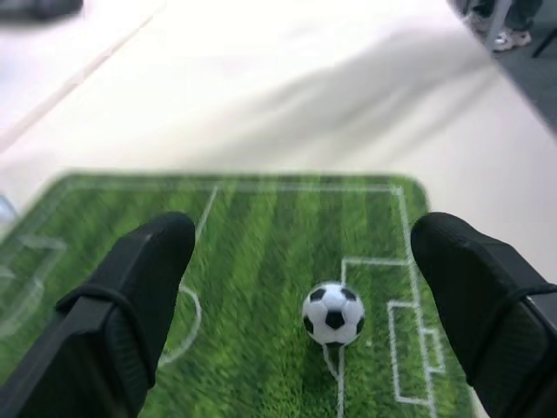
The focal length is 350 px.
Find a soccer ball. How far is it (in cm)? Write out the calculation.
Position in the image: (333, 313)
Opposite edges: (333, 282), (333, 345)
Size in pixels = 345 - 282 = 63 px
Physical size ~ 2.1 cm
Distance from the camera = focal length * physical size / size in pixels = 350 * 2.1 / 63 = 11.7 cm
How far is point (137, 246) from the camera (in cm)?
7.6
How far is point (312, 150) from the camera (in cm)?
22.3
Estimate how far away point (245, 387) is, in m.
0.119
